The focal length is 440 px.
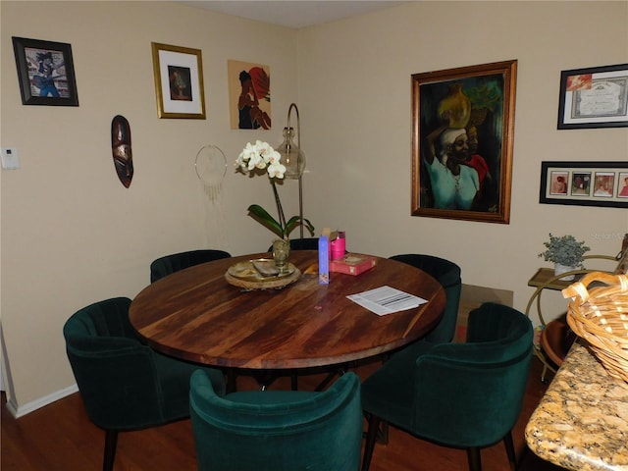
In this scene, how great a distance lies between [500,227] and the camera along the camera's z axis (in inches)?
124

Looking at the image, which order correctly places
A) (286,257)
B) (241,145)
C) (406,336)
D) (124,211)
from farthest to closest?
(241,145), (124,211), (286,257), (406,336)

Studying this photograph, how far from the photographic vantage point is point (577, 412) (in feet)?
2.57

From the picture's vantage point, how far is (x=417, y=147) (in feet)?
11.3

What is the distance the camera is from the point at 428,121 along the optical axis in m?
3.35

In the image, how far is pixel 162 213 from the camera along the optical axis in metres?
3.18

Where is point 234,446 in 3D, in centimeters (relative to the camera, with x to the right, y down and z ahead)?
(-22, 57, 118)

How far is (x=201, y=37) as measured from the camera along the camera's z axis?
330cm

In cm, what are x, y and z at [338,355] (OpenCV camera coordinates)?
(8, 41, 149)

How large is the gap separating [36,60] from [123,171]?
78 cm

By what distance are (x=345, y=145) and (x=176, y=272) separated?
6.49ft

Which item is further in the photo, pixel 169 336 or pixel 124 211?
pixel 124 211

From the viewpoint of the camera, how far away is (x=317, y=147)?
4082 mm

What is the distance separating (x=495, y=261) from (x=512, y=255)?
14cm

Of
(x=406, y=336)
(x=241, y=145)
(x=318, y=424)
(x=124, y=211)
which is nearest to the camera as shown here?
(x=318, y=424)

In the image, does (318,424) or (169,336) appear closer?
(318,424)

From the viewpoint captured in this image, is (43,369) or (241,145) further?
(241,145)

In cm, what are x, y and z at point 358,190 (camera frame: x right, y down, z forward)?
(40, -40, 386)

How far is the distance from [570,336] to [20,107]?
3.08 meters

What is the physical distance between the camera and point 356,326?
66.9 inches

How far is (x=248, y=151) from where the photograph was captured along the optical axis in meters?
2.30

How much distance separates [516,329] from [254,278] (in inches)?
47.4

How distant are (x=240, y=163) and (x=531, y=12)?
2107 mm
